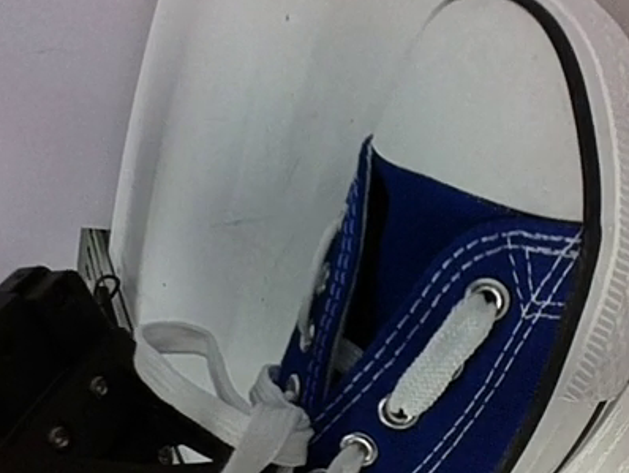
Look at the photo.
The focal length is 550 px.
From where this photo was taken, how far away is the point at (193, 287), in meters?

0.381 meters.

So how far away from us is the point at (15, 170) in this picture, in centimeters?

57.1 centimeters.

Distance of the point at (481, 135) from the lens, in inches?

4.4 inches.

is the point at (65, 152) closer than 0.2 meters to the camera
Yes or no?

No.

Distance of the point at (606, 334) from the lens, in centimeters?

10.3 centimeters.

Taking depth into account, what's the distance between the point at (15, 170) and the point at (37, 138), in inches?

1.8 inches.

